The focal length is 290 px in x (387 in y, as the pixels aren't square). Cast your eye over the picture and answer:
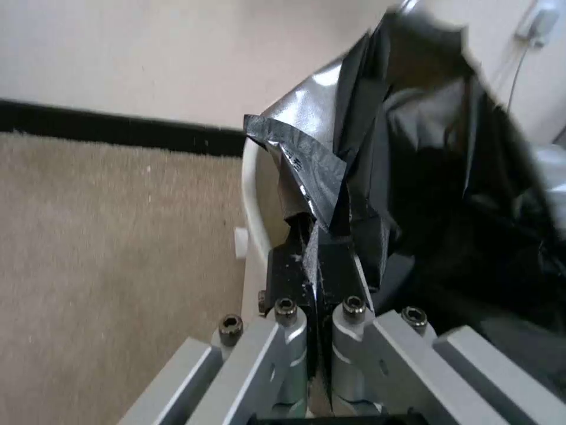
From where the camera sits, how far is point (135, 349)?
42.8 cm

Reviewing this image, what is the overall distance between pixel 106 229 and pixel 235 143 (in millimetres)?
307

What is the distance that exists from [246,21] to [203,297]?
0.377 metres

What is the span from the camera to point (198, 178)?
648 mm

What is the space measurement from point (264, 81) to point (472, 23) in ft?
1.352

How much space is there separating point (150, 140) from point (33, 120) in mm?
245

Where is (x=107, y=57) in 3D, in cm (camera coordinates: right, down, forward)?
(-33.0, -22.5, 53.8)

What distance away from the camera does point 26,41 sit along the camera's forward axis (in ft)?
1.673

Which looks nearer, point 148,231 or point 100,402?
point 100,402

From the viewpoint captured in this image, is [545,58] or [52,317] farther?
[545,58]

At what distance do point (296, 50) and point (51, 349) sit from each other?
54.6 centimetres

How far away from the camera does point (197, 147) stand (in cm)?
67.4

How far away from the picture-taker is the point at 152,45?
0.532 meters

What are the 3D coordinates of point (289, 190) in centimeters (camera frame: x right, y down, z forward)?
(0.4, -1.0, 15.1)

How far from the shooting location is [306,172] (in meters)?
0.150

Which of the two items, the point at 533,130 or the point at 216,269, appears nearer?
the point at 216,269

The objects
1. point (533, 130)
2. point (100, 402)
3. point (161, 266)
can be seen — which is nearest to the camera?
point (100, 402)

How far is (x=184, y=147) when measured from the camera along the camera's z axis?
2.206 ft

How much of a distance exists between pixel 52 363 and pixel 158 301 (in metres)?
0.147

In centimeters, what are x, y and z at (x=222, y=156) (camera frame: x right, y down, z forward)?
(-14.4, -10.9, 70.2)

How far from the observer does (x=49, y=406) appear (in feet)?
1.195

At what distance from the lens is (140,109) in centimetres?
62.4

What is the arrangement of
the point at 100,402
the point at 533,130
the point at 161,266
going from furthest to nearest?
the point at 533,130
the point at 161,266
the point at 100,402
